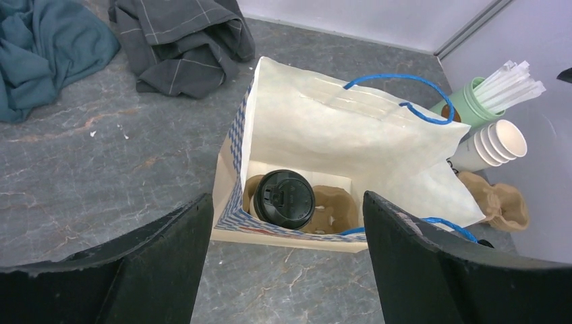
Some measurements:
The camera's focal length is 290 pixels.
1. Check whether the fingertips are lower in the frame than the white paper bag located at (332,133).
Yep
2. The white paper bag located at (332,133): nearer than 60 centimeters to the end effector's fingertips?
Yep
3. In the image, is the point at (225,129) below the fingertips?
Nope
